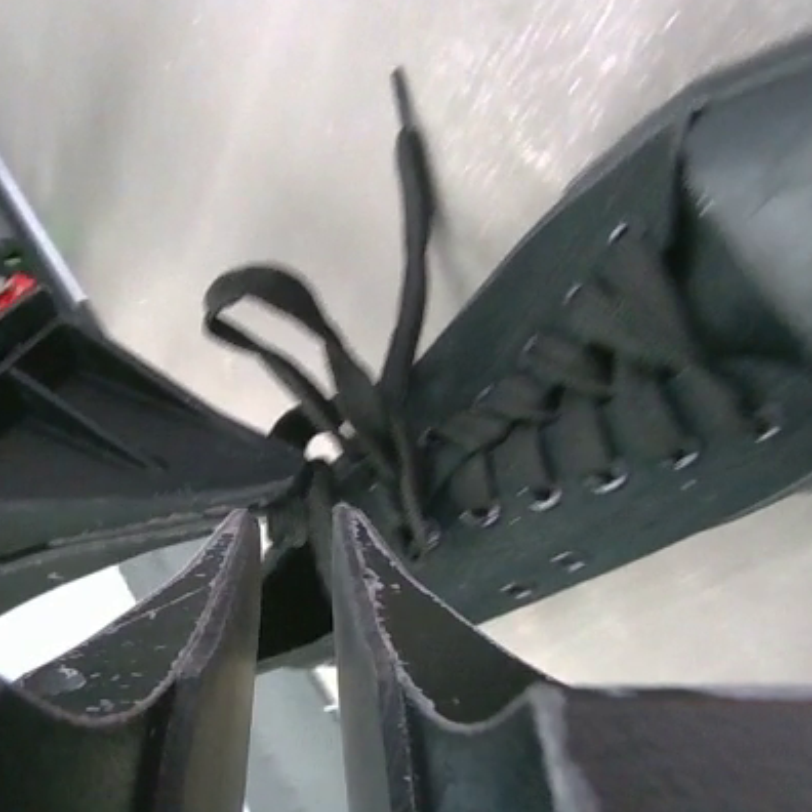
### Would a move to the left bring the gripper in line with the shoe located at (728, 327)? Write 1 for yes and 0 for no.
0

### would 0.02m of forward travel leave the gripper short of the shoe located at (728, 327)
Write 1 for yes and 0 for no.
1

